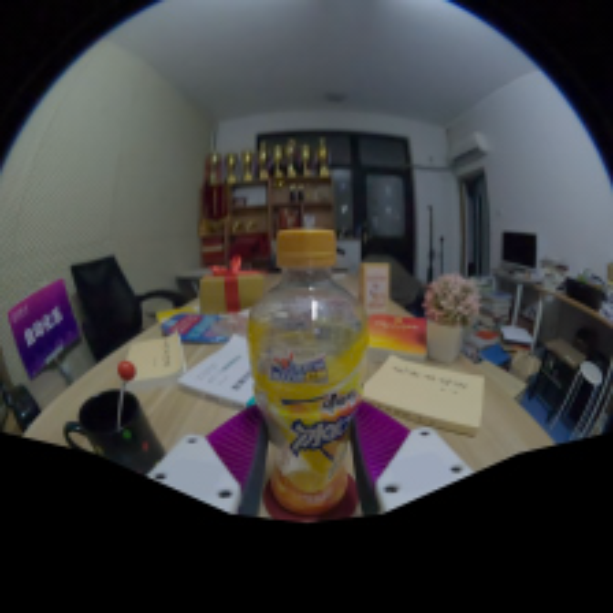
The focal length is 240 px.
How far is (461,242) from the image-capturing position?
3.22 meters

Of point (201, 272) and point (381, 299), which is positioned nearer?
point (381, 299)

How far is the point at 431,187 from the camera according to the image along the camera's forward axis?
9.969ft

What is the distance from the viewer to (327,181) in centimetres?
289.1

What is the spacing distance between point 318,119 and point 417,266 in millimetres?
2736

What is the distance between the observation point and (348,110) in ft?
8.88

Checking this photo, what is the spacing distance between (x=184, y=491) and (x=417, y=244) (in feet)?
12.43

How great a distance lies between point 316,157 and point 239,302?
9.801 feet

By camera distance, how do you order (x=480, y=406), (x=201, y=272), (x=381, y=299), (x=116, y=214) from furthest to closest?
(x=201, y=272)
(x=116, y=214)
(x=381, y=299)
(x=480, y=406)

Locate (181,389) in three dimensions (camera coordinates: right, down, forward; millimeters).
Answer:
(-208, 141, 343)

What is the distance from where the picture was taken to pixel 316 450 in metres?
0.12

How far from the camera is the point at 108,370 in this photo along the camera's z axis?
14.06 inches

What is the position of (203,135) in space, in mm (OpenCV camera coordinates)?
(-1469, -2428, 2520)

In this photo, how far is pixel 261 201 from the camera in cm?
298.2

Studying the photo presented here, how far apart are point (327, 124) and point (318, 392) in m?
3.84

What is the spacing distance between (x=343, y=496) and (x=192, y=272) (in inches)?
111.53

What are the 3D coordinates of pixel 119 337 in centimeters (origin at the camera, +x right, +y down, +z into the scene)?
(-115.9, 20.2, 112.3)

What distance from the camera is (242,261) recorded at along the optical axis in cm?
312.0

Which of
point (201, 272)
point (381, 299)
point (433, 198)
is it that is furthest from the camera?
point (433, 198)

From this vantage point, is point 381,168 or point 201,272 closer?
point 201,272

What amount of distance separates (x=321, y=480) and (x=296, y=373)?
3.86 inches

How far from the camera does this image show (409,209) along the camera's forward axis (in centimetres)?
315.2

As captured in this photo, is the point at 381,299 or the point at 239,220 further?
the point at 239,220
